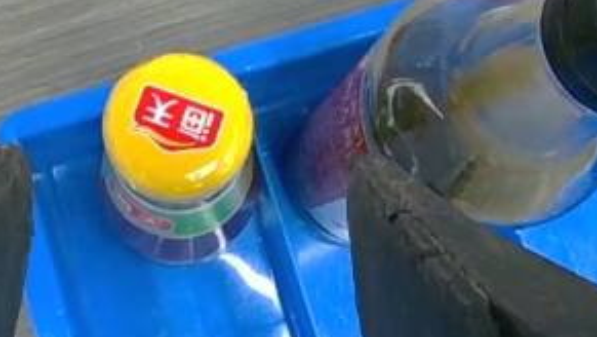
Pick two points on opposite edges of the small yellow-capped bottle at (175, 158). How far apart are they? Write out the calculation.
True span ≈ 3.2 cm
Opposite edges: (105, 158), (251, 158)
Span in the image = 251 - 105 = 146 px
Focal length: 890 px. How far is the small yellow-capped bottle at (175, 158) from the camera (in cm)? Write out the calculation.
Distance = focal length · true span / span in the image = 890 · 3.2 / 146 = 19.5 cm
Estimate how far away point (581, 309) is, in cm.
7.9
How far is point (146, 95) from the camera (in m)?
0.196
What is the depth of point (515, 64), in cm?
17.8
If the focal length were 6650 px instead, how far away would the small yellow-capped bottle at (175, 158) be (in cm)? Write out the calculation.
Distance = focal length · true span / span in the image = 6650 · 3.2 / 146 = 145.8 cm
